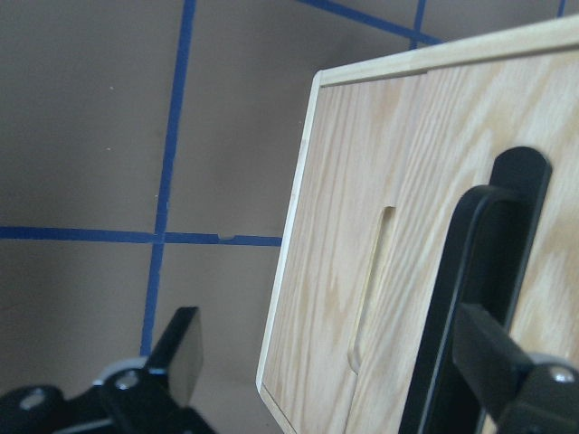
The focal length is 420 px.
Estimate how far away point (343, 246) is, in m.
0.335
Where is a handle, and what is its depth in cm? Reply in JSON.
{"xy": [495, 217], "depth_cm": 19.6}
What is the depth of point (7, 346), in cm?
34.4
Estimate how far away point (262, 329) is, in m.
0.447
